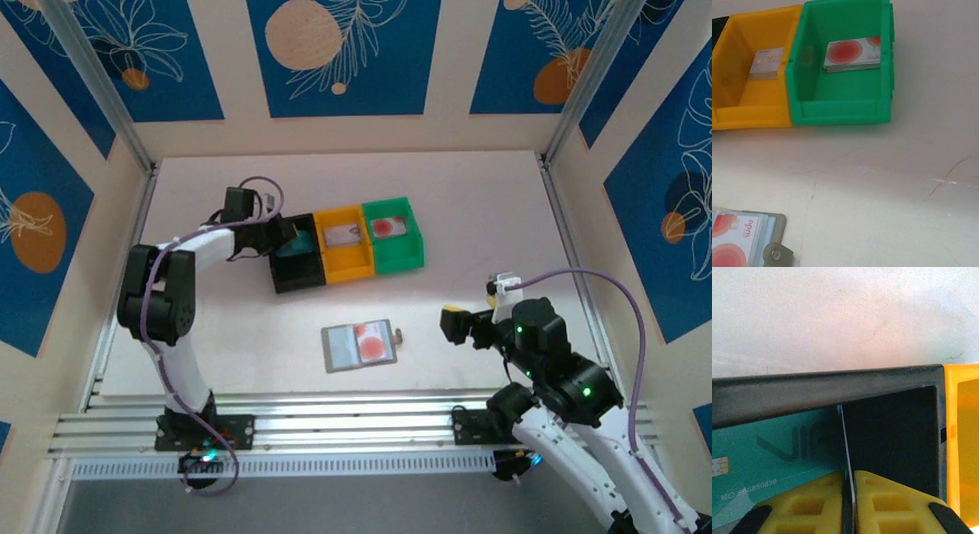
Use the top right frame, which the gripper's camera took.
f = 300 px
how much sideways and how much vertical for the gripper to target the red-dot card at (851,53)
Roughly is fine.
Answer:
Right: 1 inch, up: 0 inches.
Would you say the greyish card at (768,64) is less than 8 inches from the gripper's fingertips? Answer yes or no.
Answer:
No.
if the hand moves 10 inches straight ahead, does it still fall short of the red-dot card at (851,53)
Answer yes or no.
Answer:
Yes.
